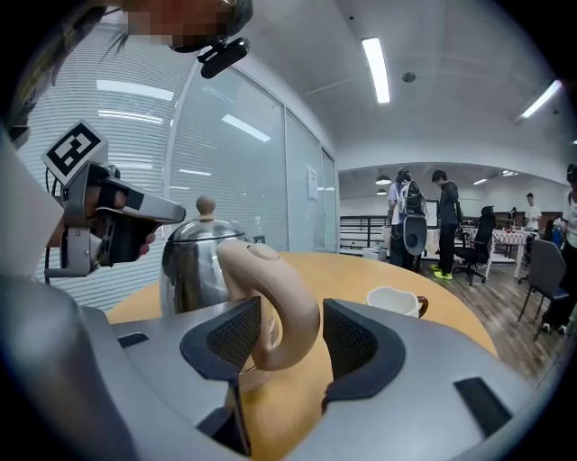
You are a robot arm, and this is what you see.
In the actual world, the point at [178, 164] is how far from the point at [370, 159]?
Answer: 347 cm
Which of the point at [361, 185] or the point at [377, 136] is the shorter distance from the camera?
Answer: The point at [377, 136]
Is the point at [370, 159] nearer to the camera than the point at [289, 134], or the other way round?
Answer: The point at [289, 134]
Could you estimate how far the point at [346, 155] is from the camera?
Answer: 291 cm
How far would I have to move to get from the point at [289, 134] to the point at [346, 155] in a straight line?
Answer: 214 cm
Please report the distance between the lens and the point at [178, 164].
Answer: 59 cm
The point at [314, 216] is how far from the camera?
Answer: 203 cm
